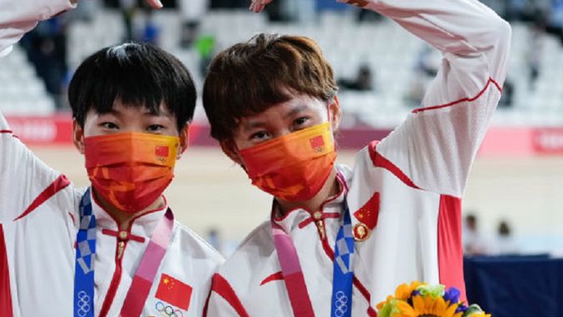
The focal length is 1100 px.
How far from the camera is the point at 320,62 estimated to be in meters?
2.44

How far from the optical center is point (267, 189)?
237 cm

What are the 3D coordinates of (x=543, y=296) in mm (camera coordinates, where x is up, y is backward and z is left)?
(-558, -4453, -1059)

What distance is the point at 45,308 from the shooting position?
7.74 feet

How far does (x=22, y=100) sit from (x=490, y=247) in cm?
774

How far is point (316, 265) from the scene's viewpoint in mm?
2318

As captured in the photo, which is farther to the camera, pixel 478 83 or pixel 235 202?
pixel 235 202

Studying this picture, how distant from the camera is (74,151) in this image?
53.3ft

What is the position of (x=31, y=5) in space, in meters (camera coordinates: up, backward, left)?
(0.33, -2.41, 0.54)

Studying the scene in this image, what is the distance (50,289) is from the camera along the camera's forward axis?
2379mm

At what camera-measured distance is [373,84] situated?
1981cm

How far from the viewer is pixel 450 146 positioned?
2377 mm

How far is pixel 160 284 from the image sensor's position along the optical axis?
242 centimetres

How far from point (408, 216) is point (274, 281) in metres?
0.32

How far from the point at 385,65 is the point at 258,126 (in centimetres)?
1836

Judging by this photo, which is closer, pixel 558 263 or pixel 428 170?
pixel 428 170

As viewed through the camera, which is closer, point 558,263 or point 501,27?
point 501,27

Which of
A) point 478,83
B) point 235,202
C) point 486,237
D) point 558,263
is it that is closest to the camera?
point 478,83

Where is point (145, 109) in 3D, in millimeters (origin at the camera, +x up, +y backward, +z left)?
(110, -2465, 305)

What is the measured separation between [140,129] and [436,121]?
652mm

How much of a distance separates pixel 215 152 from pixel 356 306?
15.1 meters

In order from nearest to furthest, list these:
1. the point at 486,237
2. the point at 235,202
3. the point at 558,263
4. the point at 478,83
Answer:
the point at 478,83, the point at 558,263, the point at 486,237, the point at 235,202

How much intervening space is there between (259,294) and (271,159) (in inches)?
11.2
